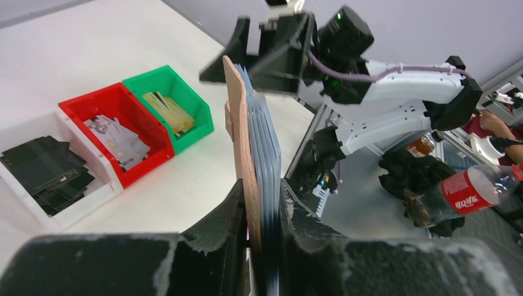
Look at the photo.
Determine whether the red plastic bin seen at (111, 102) is narrower than 0.15 metres. Return a boolean. true
Between the green plastic bin seen at (160, 80) and the red plastic bin seen at (111, 102), what's the distance, in m? Digits only. 0.119
What's the overall length of the red plastic bin seen at (111, 102), in m? Digits only. 0.181
the depth at the green plastic bin seen at (160, 80), in m? Digits only. 0.616
